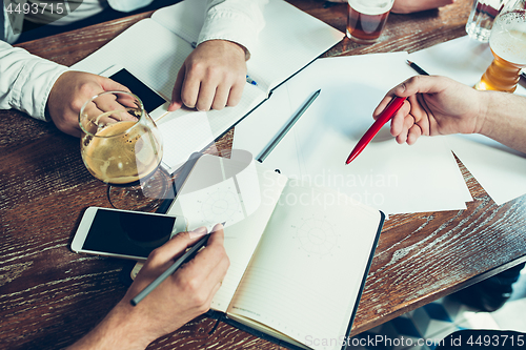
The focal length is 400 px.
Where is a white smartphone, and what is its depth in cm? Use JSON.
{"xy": [124, 232], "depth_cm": 48.1}
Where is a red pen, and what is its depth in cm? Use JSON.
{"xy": [377, 126], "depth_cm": 55.3}
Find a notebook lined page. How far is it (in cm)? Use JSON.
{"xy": [308, 265], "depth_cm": 45.8}
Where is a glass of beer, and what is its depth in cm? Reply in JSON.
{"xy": [123, 150], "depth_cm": 45.8}
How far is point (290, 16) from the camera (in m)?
0.739
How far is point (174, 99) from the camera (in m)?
0.595
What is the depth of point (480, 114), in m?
0.575
